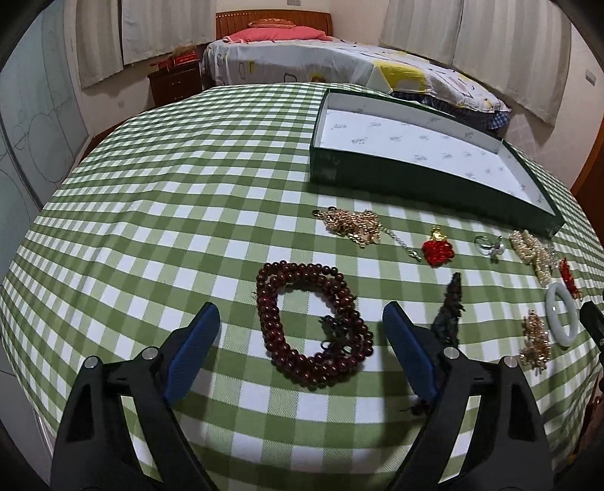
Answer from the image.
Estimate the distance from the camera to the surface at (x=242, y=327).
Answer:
I'd say 11.5 centimeters.
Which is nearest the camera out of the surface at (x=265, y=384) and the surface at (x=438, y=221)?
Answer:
The surface at (x=265, y=384), it seems.
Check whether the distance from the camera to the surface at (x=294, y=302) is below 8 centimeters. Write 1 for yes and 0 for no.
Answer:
0
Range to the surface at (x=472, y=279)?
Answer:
Around 13.5 centimeters.
